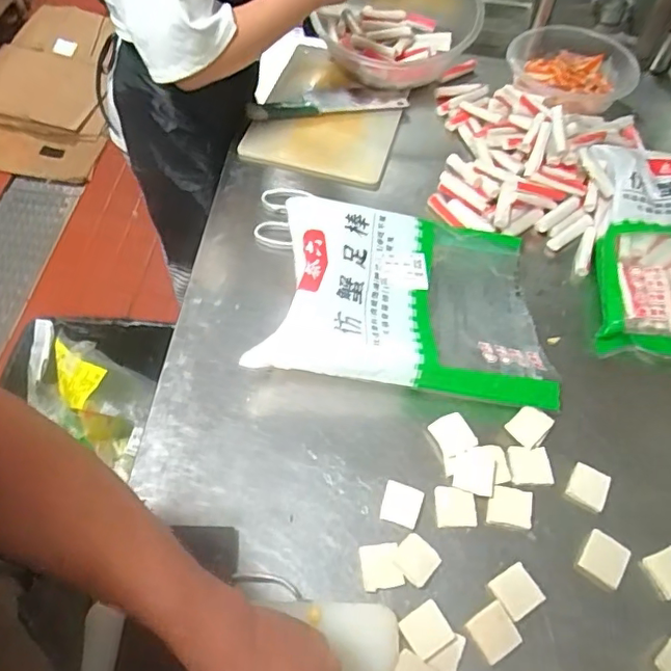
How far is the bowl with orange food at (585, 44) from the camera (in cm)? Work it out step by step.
Opposite edges: (511, 41), (632, 91)
Actual span ≈ 23.9 cm
Span in pixels = √((632 - 511)² + (91 - 41)²) = 131 px
Focal length ≈ 580 px
Distance from the camera = focal length · actual span / span in pixels = 580 · 23.9 / 131 = 105.8 cm
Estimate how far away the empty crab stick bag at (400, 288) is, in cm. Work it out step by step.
Opposite edges: (239, 358), (560, 404)
Actual span ≈ 41.3 cm
Span in pixels = √((560 - 239)² + (404 - 358)²) = 324 px
Distance from the camera = focal length · actual span / span in pixels = 580 · 41.3 / 324 = 73.9 cm
